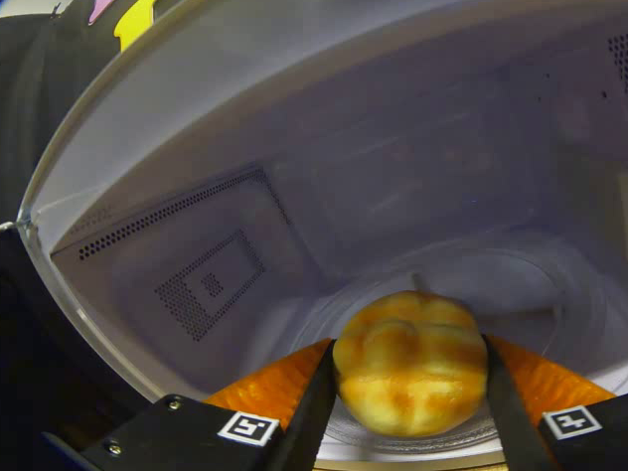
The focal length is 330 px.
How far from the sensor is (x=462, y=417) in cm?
9.6

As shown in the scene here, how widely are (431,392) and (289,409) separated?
0.05 m

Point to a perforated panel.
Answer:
[199, 279]

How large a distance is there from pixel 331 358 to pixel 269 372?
28 mm

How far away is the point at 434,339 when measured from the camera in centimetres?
11.0

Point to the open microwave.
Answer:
[398, 2]

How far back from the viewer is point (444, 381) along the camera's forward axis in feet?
0.32

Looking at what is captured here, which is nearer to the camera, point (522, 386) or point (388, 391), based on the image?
point (522, 386)

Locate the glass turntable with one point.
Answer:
[548,290]

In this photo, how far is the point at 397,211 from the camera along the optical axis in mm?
264

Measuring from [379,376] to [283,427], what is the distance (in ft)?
0.14

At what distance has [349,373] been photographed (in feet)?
0.37

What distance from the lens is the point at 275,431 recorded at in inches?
2.88

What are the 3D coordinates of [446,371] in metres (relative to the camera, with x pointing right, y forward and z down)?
(0.043, 0.099, 0.056)

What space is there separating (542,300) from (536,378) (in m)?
0.09

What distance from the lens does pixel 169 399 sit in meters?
0.08

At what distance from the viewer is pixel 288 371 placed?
0.12 meters

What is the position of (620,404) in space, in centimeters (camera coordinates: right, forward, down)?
(7.5, 4.6, 5.8)
